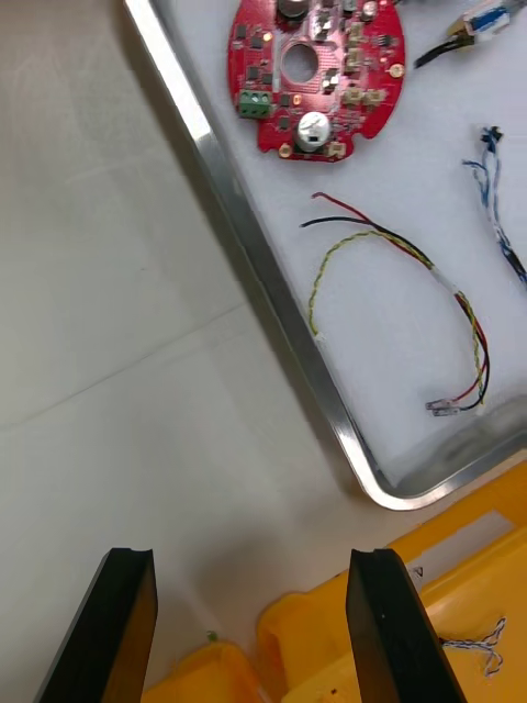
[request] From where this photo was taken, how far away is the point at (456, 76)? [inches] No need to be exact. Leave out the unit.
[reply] 10
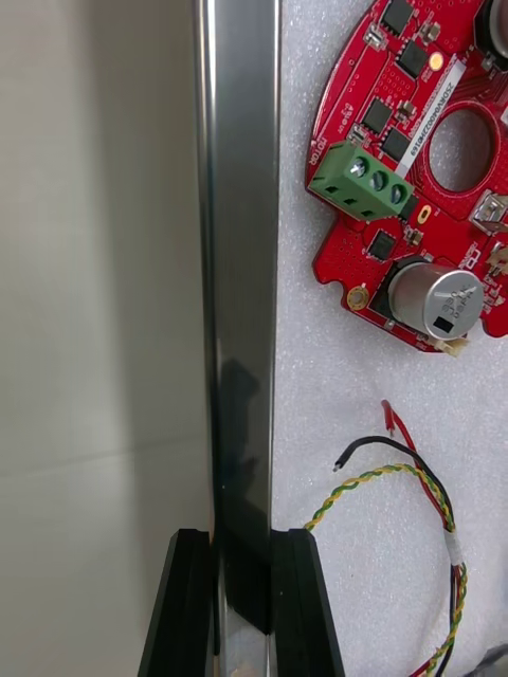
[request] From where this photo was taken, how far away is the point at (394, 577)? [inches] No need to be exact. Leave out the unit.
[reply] 9
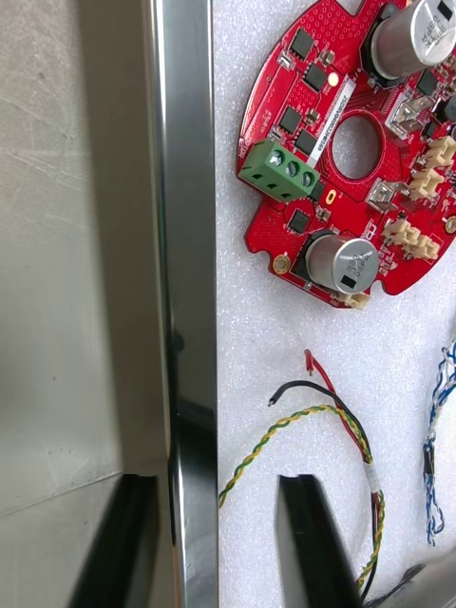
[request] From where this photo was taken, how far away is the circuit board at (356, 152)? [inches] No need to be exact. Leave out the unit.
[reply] 5
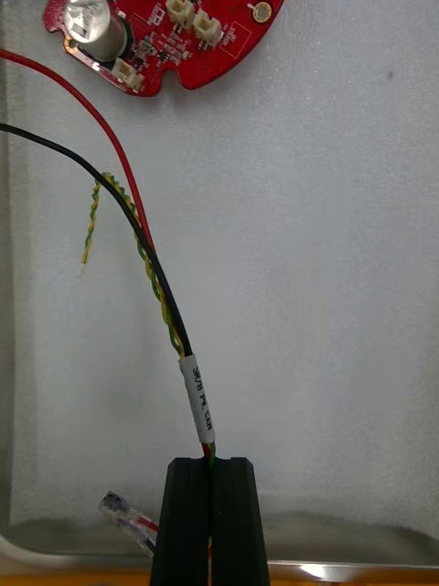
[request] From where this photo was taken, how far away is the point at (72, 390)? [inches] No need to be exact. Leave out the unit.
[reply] 7
